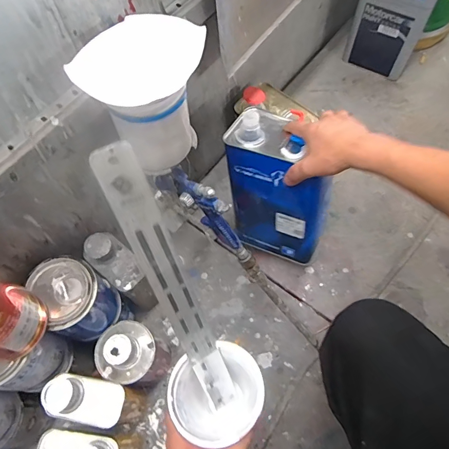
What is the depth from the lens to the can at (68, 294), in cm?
61.6
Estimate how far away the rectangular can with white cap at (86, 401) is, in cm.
63.3
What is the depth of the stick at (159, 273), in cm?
34.6
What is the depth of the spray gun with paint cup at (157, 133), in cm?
47.9
